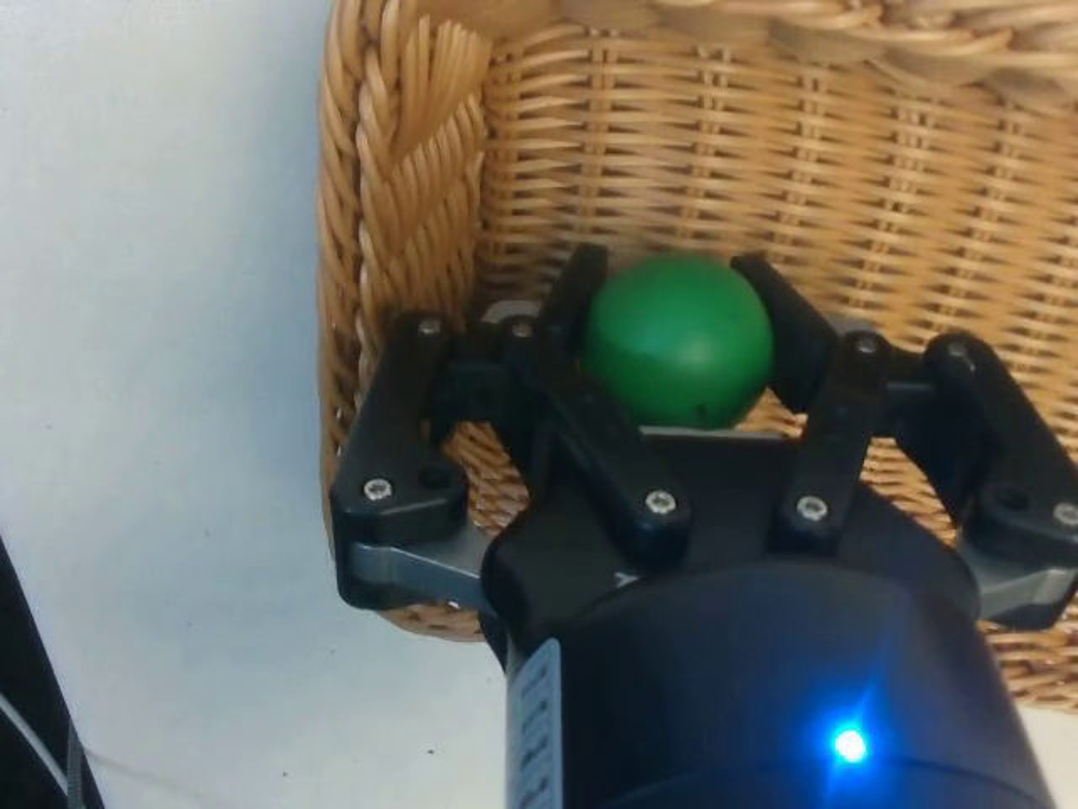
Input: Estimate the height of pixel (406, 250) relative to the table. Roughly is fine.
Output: about 5 cm
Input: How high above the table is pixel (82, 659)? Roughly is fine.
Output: about 0 cm
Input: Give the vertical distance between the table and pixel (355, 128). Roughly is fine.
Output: about 6 cm
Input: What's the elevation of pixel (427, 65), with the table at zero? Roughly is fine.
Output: about 5 cm
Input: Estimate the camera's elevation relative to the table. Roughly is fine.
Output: about 25 cm
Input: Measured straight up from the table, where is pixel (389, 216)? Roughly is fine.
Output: about 6 cm
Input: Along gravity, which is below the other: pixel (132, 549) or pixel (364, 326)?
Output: pixel (132, 549)
